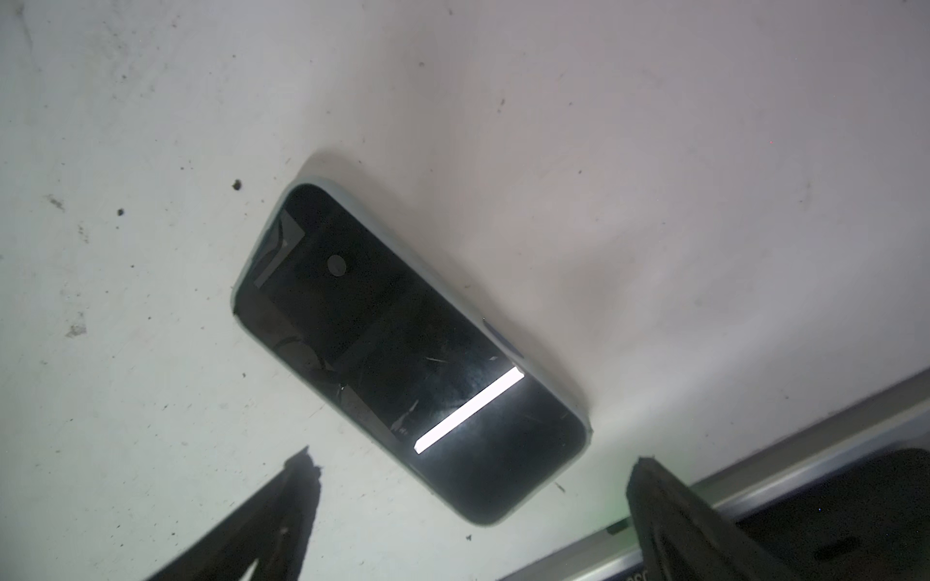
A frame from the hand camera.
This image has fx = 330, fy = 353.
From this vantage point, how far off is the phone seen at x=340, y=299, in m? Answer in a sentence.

Relative to the camera, the phone seen at x=340, y=299 sits at a depth of 0.134 m.

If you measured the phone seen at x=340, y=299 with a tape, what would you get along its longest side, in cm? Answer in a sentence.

In the real world, the longest dimension of the phone seen at x=340, y=299 is about 15.0 cm.

